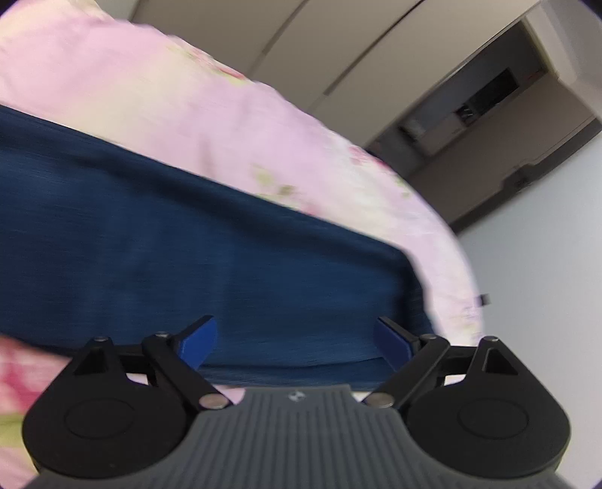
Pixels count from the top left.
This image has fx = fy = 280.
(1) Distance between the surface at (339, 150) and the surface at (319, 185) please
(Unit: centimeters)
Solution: 13.0 cm
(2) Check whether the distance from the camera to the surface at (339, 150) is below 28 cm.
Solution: No
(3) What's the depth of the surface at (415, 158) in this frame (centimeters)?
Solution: 321.6 cm
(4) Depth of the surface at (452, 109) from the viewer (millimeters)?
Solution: 3319 mm
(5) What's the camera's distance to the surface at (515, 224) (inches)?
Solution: 62.5 in
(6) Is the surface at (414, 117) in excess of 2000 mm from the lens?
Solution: Yes
